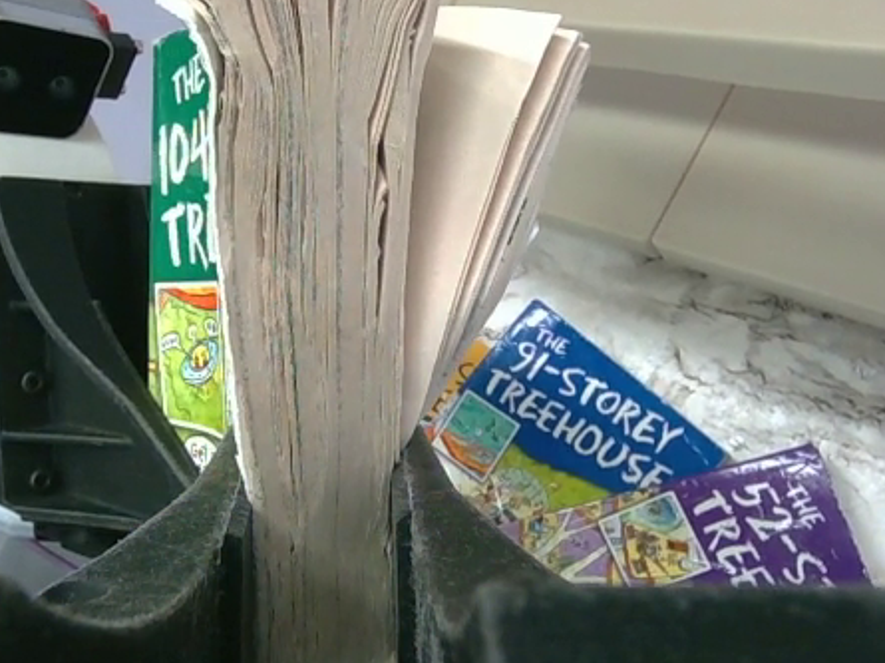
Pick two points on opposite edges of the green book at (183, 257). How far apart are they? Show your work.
Physical span ≈ 10.6 cm
Opposite edges: (176, 33), (190, 456)
Apparent span = √((190 - 176)² + (456 - 33)²) = 423 px
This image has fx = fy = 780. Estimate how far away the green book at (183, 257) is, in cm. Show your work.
Distance from the camera = focal length × physical span / apparent span = 780 × 10.6 / 423 = 19.5 cm
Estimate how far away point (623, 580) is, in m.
0.371
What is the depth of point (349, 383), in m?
0.106
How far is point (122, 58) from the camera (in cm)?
25.8
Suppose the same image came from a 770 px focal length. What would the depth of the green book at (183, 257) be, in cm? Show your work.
Distance from the camera = focal length × physical span / apparent span = 770 × 10.6 / 423 = 19.3 cm
